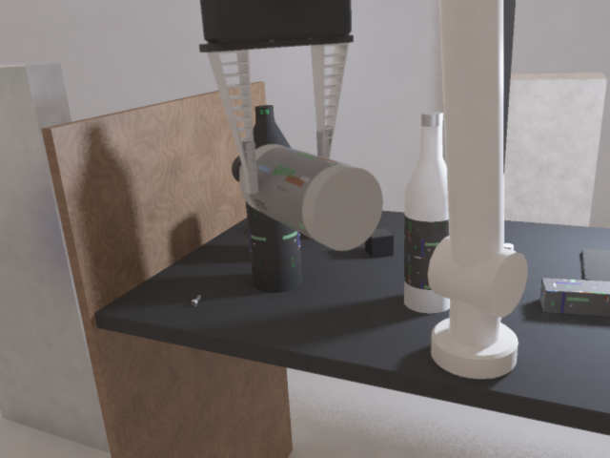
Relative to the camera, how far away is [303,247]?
1155 millimetres

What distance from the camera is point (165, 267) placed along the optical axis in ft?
3.580

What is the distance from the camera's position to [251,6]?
397mm

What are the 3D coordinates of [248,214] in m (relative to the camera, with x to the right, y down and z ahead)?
(-0.095, -0.025, 0.939)

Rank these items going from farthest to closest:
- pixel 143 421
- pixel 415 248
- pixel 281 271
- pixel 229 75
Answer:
1. pixel 143 421
2. pixel 281 271
3. pixel 415 248
4. pixel 229 75

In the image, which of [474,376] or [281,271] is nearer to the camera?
[474,376]

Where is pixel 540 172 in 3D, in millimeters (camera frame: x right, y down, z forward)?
(997, -240, 2360)

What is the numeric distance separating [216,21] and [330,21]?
0.302ft

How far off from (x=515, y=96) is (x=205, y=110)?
159.3 cm

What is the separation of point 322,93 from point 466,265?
1.042ft

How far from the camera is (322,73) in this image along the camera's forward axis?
45.5cm

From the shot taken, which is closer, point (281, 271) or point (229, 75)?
point (229, 75)

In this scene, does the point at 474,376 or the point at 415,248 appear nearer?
the point at 474,376

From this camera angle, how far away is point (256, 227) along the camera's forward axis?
0.930 meters

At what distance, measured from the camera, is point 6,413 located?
1.969 m

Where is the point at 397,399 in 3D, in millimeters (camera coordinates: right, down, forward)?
(328, 601, 1973)

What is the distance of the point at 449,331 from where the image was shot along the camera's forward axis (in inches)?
29.01

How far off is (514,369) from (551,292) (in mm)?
178

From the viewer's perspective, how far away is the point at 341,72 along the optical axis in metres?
0.465

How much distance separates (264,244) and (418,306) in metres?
0.271

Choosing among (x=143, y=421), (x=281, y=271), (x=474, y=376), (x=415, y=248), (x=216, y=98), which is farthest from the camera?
(x=216, y=98)

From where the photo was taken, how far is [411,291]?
34.23 inches

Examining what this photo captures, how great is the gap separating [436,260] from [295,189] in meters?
0.347
